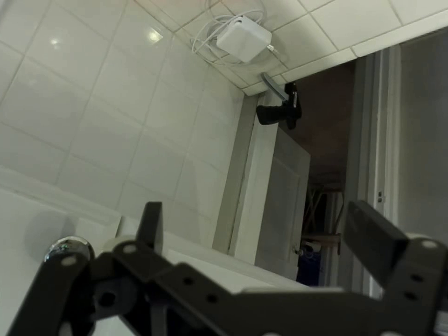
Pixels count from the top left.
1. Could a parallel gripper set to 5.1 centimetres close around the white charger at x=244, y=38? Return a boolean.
False
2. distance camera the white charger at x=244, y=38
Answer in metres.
About 0.639 metres.
